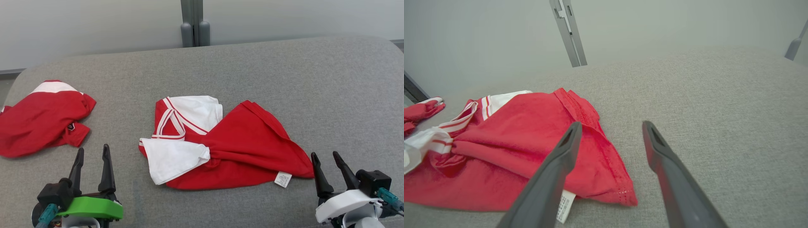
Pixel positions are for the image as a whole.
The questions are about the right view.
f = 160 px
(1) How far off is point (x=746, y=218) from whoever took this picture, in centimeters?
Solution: 12.5cm
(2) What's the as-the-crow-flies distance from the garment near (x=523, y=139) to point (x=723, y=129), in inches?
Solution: 9.6in
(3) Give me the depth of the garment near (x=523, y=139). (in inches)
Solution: 7.4in
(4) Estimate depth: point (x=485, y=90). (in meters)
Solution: 0.437m
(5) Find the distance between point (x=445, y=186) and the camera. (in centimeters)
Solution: 17.7cm
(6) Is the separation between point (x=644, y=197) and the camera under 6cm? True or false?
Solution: false
